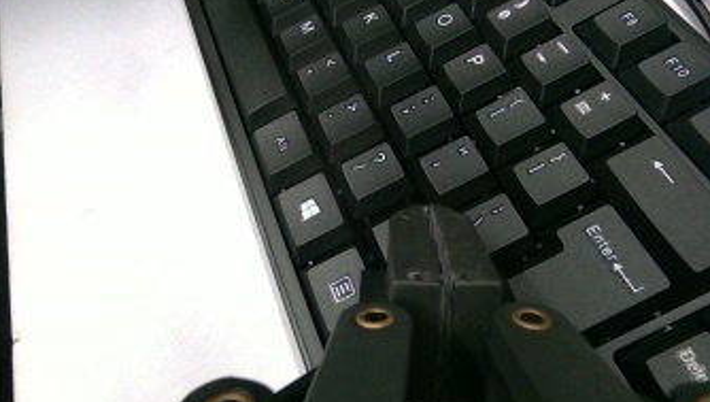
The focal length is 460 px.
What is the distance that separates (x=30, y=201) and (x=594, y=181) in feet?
0.63

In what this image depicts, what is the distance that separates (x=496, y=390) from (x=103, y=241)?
0.476 ft

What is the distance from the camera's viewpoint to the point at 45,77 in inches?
8.13

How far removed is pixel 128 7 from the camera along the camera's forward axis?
8.38 inches

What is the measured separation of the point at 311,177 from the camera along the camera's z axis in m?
0.13

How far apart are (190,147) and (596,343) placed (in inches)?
5.58

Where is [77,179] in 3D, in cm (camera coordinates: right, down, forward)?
(-10.3, -0.8, 17.7)

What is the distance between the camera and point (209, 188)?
0.523 ft

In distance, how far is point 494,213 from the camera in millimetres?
110

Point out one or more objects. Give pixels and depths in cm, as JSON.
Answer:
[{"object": "keyboard", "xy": [430, 90], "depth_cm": 12.8}]

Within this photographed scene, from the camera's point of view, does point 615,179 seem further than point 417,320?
Yes

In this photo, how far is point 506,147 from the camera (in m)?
0.12

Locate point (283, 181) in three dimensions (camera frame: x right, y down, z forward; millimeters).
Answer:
(-20, -5, 131)

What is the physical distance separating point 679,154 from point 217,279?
12.9cm

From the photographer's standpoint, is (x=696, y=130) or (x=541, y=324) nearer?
(x=541, y=324)

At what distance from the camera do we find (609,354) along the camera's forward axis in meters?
0.09

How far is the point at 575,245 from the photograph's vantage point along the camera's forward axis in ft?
0.33

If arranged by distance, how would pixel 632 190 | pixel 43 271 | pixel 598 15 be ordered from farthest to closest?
pixel 43 271
pixel 598 15
pixel 632 190
